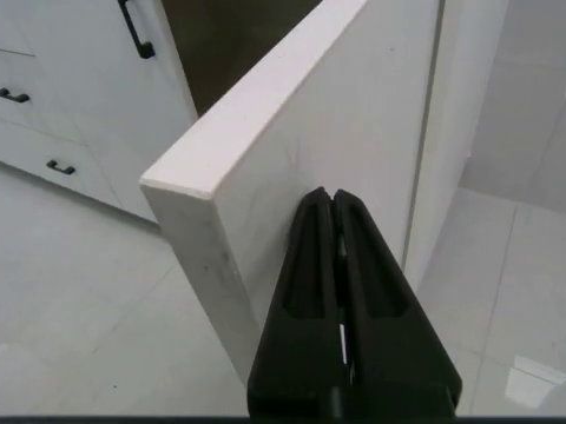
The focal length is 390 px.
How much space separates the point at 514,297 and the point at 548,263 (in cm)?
14.8

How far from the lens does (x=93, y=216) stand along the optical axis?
1.273 metres

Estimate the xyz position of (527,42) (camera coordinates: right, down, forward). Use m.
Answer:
(0.536, -0.371, 0.802)

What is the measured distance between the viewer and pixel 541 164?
958 millimetres

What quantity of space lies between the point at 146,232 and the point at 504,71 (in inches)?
41.54

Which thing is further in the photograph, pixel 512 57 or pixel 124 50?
pixel 512 57

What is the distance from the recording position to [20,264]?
1.162m

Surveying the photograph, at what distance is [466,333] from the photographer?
2.626 feet

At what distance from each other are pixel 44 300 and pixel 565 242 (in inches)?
53.82

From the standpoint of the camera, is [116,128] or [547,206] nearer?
[116,128]

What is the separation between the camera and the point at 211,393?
0.799 meters

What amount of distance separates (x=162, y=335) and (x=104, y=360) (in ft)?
0.439

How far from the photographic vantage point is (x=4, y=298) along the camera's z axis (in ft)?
3.521

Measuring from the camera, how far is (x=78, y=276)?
109.2cm

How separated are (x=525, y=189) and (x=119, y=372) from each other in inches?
44.35

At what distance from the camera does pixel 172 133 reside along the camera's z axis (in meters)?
0.714

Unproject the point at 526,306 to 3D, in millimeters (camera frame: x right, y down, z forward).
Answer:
(546, 213, 822)

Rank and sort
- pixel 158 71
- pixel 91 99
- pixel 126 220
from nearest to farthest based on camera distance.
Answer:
pixel 158 71, pixel 91 99, pixel 126 220

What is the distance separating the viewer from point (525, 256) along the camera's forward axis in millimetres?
917

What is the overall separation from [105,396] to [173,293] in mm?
265

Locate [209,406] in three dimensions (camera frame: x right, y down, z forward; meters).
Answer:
(-0.147, 0.396, 0.782)

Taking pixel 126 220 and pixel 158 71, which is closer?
pixel 158 71

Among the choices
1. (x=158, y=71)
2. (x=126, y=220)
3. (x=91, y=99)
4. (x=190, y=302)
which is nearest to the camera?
(x=158, y=71)
